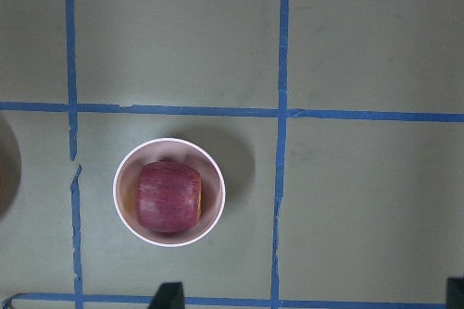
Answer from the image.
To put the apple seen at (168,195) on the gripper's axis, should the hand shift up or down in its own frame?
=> Down.
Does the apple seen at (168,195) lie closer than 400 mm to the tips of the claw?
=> Yes.
